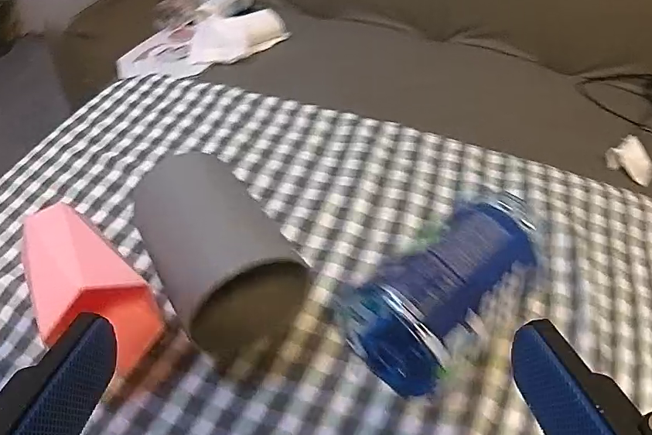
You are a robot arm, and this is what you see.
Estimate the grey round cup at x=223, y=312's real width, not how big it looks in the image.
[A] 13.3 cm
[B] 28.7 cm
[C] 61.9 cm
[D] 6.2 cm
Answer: D
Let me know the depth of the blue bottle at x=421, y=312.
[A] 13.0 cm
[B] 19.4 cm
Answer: B
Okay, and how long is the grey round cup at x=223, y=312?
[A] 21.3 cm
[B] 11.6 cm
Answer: B
